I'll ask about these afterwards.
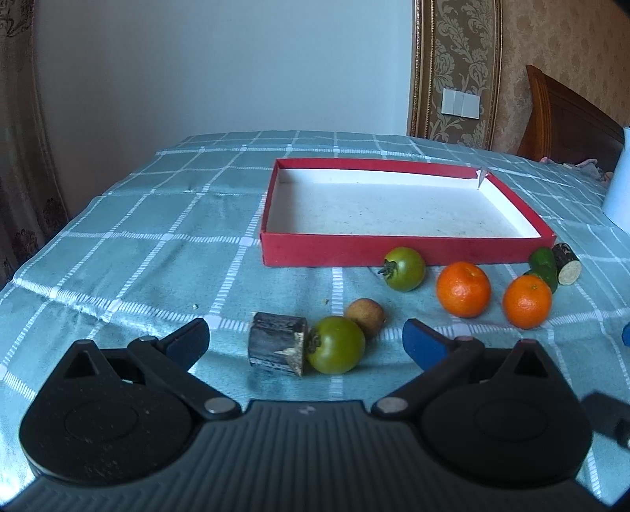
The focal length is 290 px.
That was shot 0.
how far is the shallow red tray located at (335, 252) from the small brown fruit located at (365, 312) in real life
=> 7.0 cm.
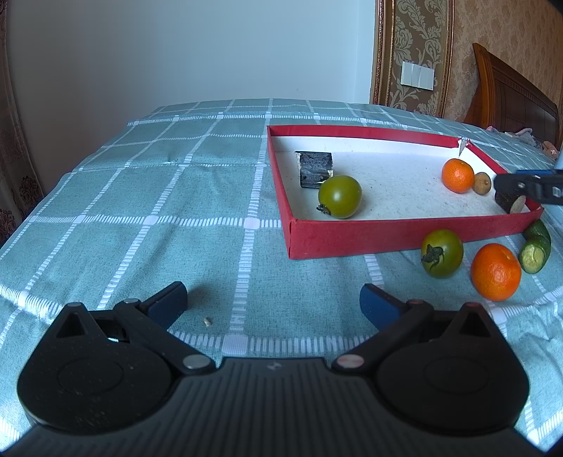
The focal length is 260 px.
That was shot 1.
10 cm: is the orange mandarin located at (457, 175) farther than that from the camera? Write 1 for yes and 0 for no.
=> 1
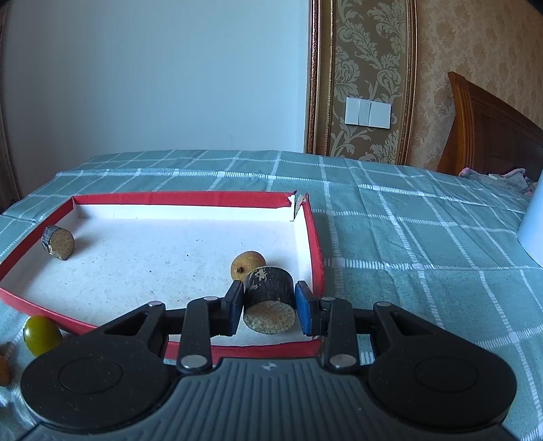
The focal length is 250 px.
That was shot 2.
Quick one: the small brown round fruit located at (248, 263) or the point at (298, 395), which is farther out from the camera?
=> The small brown round fruit located at (248, 263).
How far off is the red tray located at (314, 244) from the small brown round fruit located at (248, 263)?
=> 5.8 cm.
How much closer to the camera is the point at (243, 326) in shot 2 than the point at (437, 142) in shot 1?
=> 16.4 cm.
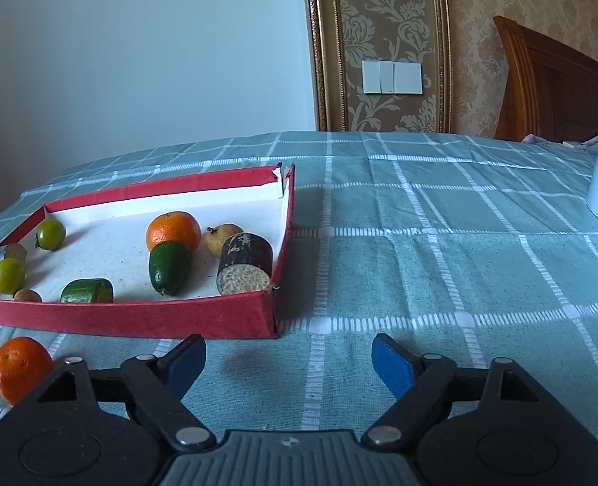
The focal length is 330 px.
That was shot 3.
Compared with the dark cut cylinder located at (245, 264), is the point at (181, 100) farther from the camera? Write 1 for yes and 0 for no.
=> 1
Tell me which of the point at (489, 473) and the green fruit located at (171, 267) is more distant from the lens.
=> The green fruit located at (171, 267).
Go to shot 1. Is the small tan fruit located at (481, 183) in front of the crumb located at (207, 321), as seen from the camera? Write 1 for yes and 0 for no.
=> 0
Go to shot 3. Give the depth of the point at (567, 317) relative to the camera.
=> 16.3 cm.
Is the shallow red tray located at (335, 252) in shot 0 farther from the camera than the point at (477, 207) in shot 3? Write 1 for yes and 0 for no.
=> 0
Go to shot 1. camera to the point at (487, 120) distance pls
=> 83.0 cm.
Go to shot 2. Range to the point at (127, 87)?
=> 65.8 cm.
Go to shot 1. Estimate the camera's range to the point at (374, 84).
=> 74.3 cm.
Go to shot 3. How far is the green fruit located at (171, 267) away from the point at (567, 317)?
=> 27.6 cm.
